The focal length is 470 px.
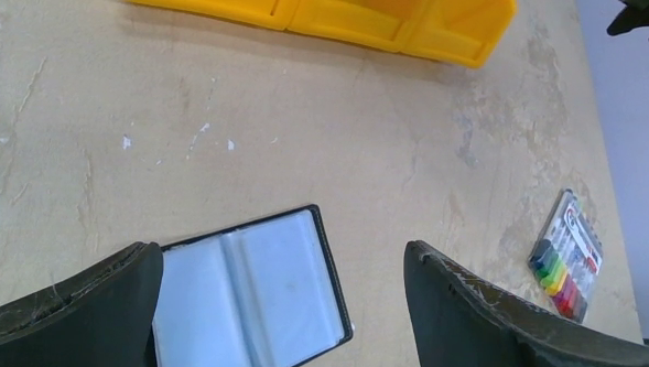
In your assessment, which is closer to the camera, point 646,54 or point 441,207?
point 441,207

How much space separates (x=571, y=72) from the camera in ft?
2.27

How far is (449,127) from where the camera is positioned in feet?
1.58

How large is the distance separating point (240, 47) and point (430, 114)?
20.9cm

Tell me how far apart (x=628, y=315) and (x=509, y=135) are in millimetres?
328

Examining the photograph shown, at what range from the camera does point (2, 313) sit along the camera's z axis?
0.278ft

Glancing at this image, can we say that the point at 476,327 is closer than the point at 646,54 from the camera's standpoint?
Yes

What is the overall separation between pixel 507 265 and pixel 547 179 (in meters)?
0.15

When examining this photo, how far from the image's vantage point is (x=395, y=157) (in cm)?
42.6

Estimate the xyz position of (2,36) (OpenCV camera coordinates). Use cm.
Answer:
(-17.7, -8.1, 24.9)

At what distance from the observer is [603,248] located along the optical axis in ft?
2.12

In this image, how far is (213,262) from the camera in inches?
11.40

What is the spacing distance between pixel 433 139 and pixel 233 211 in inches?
9.09

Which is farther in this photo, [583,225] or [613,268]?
[613,268]

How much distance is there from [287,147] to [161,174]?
0.10m

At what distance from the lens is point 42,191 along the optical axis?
0.25 meters

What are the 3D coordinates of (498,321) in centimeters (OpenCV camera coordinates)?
(3.1, 2.4, 8.5)

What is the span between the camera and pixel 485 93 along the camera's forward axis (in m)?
0.54

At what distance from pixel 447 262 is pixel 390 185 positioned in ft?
0.97

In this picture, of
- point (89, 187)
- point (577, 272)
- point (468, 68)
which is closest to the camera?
point (89, 187)

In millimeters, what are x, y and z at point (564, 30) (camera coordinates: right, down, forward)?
(355, -227, 706)

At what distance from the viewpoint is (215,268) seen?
0.29 meters

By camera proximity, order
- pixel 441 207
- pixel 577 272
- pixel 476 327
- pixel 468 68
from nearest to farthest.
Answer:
pixel 476 327
pixel 441 207
pixel 468 68
pixel 577 272
